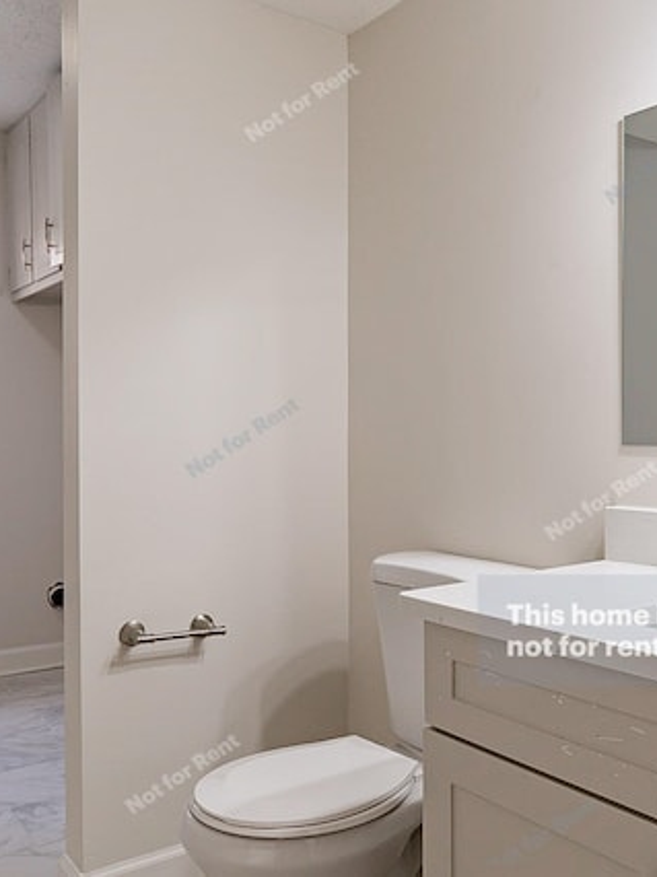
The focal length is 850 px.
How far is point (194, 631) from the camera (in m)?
2.070
